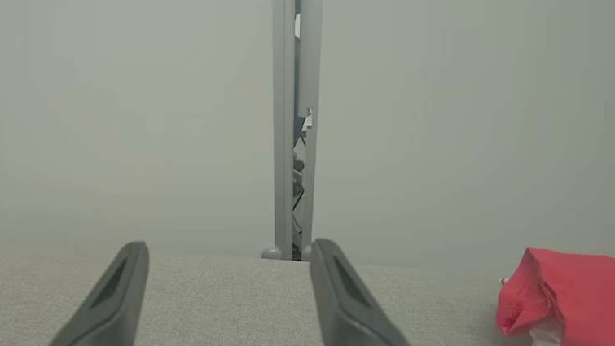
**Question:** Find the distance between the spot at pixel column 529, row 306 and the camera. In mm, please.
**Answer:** 328 mm

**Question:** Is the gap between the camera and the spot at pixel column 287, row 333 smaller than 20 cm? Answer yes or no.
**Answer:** No

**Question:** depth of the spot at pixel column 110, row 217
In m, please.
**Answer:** 0.759 m

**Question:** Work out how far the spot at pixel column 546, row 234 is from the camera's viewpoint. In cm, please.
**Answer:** 75.2 cm

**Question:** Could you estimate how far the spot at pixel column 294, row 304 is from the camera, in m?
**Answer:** 0.385 m

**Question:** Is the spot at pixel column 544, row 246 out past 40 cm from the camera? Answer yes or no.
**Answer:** Yes

